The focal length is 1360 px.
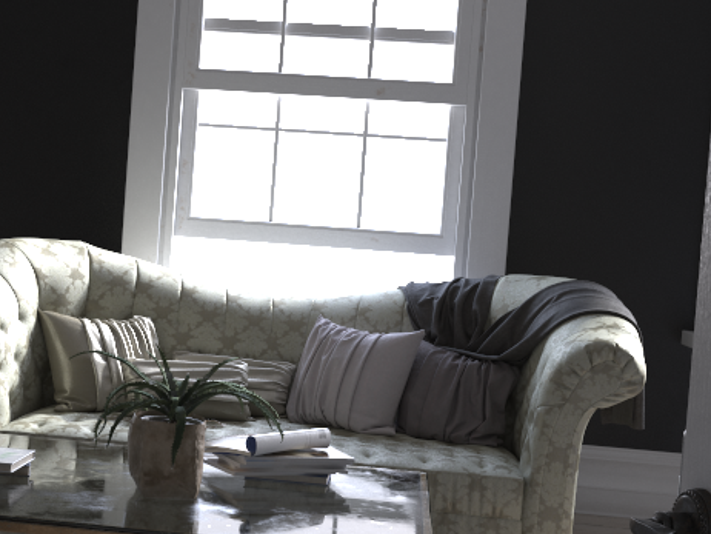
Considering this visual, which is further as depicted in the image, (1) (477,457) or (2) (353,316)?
(2) (353,316)

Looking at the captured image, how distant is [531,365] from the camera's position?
5493 millimetres

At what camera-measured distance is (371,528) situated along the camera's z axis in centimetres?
325

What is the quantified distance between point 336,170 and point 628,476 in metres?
2.02

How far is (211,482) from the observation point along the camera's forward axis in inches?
144

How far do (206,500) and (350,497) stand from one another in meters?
0.41

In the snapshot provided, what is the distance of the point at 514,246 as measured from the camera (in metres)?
6.64

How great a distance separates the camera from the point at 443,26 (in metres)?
6.54

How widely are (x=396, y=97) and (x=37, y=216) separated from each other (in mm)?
1868

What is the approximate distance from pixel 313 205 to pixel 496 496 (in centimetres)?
212

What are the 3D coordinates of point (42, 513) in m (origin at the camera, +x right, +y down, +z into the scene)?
(-0.72, 0.57, 3.10)

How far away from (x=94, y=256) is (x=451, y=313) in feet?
5.23

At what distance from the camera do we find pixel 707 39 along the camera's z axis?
658cm

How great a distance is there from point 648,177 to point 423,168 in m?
1.06

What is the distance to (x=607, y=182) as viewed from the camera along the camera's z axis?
6616mm

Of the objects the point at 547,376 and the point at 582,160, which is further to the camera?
the point at 582,160

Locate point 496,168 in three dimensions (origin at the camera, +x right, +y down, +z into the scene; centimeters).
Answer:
(66, -46, 649)

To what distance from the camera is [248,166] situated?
6.64 m

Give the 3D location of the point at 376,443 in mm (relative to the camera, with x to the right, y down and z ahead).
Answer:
(79, 696, 5385)

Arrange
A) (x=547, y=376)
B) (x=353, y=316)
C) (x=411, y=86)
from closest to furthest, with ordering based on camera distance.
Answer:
(x=547, y=376) → (x=353, y=316) → (x=411, y=86)

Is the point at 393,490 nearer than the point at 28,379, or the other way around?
the point at 393,490

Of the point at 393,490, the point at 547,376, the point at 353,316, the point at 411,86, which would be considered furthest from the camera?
the point at 411,86

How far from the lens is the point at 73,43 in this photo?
669cm
